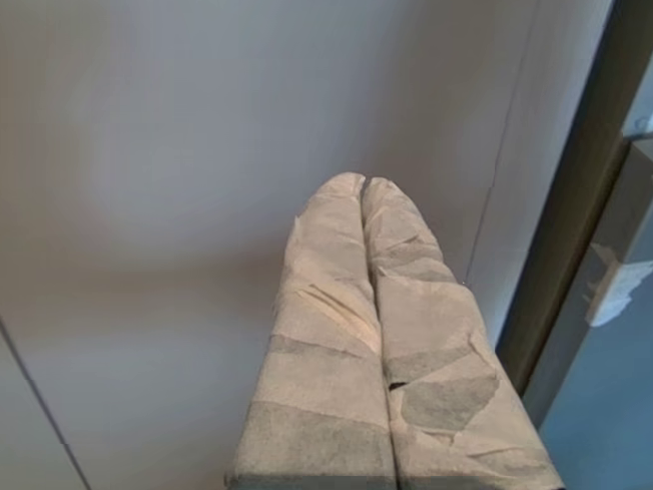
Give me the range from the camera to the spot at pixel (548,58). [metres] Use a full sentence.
Looking through the camera, the spot at pixel (548,58) is about 0.540 metres away.

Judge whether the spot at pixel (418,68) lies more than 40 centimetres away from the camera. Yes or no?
yes

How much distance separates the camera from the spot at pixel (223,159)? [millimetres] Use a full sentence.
The distance between the lens and the spot at pixel (223,159) is 512 millimetres.

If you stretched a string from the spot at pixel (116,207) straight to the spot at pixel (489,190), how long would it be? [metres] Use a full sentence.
The estimated distance from the spot at pixel (489,190) to the spot at pixel (116,207) is 0.347 metres.

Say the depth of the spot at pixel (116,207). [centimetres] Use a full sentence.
The distance from the camera to the spot at pixel (116,207) is 51.2 centimetres.

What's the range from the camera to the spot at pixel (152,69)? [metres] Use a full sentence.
The camera sees the spot at pixel (152,69) at a depth of 0.438 metres.

